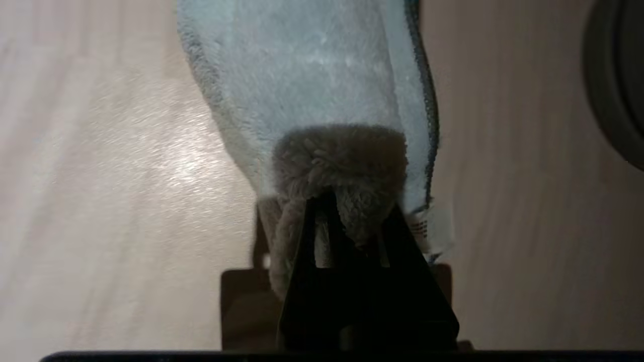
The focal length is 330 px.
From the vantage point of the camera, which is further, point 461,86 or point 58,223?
point 461,86

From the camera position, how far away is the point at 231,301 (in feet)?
0.505

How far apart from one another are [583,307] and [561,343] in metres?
0.026

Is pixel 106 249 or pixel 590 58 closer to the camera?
pixel 106 249

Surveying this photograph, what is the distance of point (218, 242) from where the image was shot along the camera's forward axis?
0.153 meters

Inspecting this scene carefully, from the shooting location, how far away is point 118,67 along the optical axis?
146mm

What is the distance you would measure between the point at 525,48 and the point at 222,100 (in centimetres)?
17.5

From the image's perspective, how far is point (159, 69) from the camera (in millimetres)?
149

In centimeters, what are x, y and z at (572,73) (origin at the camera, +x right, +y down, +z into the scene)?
(15.2, -6.6, 19.5)

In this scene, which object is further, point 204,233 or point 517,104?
point 517,104

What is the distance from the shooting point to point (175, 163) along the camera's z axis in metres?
0.150

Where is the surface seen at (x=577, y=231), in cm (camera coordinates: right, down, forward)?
(15.4, 3.0, 19.4)

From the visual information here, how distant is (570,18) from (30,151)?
29.6 centimetres

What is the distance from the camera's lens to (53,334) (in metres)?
0.138

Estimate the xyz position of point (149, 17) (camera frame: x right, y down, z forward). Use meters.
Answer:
(-0.081, -0.077, 0.149)

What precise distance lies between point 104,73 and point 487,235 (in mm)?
211

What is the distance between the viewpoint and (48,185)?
0.139m

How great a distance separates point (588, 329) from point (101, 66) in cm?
30.0

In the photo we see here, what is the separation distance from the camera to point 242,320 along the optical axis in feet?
0.508

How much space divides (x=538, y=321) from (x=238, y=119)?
201 mm

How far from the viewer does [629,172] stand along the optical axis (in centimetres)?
20.2
